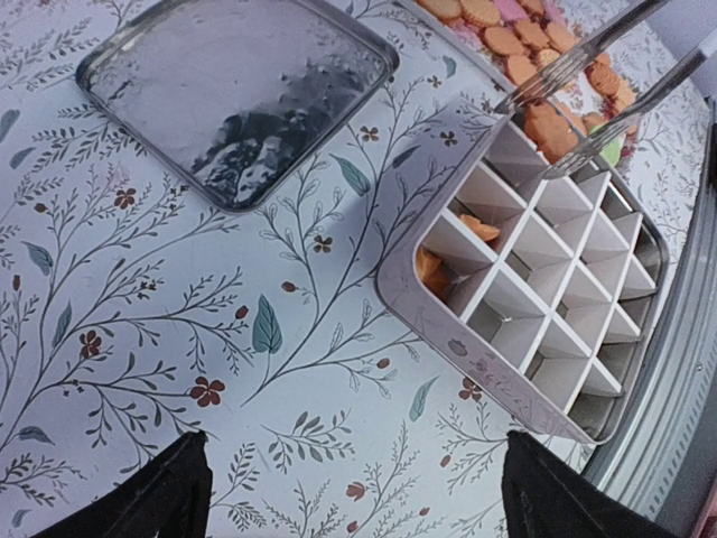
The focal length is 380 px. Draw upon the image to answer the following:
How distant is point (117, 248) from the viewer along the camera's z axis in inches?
7.74

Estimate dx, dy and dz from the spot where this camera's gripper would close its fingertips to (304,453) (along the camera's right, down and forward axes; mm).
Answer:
(-30, 56, 105)

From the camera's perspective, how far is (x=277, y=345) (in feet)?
0.686

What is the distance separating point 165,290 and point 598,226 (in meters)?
0.287

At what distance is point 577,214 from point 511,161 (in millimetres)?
62

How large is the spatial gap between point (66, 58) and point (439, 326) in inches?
13.06

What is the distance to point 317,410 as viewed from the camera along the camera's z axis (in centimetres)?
20.6

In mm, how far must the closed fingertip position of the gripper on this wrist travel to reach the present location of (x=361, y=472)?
131

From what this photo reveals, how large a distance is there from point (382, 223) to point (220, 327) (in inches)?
4.63

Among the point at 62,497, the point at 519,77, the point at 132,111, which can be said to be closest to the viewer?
the point at 62,497

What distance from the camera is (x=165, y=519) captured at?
67mm

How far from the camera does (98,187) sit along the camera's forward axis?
0.200 metres

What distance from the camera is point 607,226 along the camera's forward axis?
0.231 meters

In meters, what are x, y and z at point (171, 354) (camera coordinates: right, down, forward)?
(-0.103, 0.051, 0.193)

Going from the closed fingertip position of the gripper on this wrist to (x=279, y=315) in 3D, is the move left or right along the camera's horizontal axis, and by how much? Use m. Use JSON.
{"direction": "left", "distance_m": 0.044}

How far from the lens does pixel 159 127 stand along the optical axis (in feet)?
0.709

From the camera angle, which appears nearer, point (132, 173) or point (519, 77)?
point (132, 173)

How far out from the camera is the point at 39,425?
0.526 feet

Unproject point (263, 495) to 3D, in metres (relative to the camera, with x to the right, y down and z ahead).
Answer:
(-0.053, 0.133, 0.187)

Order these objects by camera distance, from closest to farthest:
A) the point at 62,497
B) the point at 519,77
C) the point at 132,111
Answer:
the point at 62,497 < the point at 132,111 < the point at 519,77

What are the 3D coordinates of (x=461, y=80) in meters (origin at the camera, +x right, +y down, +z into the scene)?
(0.089, -0.155, 0.289)

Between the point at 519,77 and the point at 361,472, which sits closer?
the point at 361,472

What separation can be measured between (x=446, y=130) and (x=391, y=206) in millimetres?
82

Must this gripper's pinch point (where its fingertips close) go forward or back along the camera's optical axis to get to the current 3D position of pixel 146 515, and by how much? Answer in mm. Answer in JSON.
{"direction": "back", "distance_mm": 36}

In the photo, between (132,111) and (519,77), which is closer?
(132,111)

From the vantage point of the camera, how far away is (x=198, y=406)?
0.625ft

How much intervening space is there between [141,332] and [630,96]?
529mm
